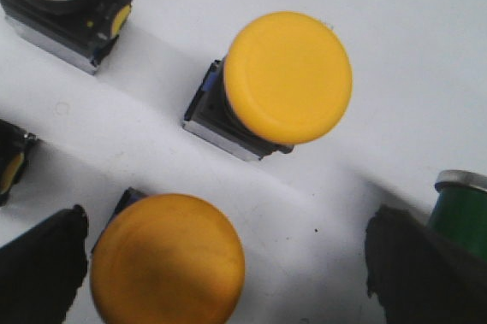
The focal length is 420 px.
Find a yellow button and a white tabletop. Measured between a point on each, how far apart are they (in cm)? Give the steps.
Yellow button: at (167, 272), depth ≈ 10.4 cm
White tabletop: at (436, 32), depth ≈ 22.7 cm
Gap in the image plane ≈ 15.5 cm
Depth gap = 22.7 - 10.4 = 12.3 cm
Straight-line distance = √(gap in the image plane² + depth gap²) = √(15.5² + 12.3²) = 19.8 cm
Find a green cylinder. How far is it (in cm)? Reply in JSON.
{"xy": [466, 220], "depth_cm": 13.7}
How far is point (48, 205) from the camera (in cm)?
16.8
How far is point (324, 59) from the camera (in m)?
0.12
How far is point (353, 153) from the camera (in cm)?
20.5
